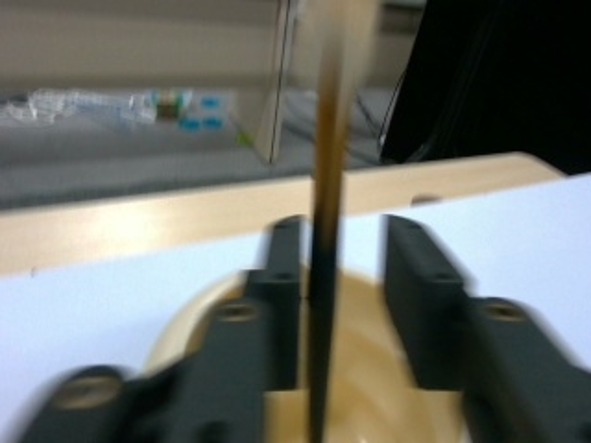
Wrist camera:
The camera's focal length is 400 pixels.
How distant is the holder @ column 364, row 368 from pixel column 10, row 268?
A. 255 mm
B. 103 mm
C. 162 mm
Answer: A. 255 mm
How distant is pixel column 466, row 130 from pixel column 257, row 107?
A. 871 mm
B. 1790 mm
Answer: A. 871 mm
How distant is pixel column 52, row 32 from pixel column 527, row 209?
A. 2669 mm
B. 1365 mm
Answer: B. 1365 mm
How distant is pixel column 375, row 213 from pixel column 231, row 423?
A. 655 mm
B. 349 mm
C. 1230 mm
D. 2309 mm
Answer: B. 349 mm
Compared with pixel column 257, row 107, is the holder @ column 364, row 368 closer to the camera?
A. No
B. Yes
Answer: B. Yes
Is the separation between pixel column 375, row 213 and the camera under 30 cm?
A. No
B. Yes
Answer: A. No
